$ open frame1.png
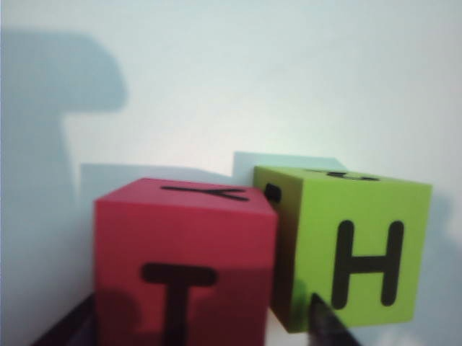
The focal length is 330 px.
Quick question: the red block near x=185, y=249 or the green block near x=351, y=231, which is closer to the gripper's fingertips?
the red block

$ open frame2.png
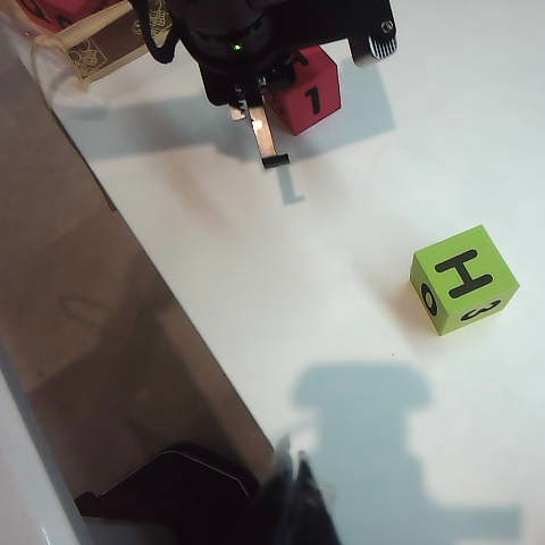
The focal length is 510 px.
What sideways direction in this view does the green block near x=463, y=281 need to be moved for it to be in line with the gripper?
left

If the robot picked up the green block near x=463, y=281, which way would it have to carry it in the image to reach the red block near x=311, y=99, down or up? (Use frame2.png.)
up

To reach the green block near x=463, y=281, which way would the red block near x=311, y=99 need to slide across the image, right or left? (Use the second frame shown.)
right

